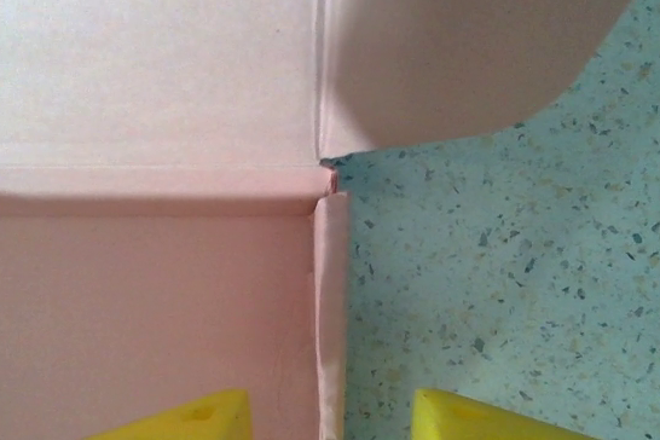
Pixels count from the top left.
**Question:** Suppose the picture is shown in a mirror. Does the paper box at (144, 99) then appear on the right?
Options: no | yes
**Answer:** yes

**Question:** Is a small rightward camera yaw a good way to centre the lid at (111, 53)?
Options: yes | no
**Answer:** no

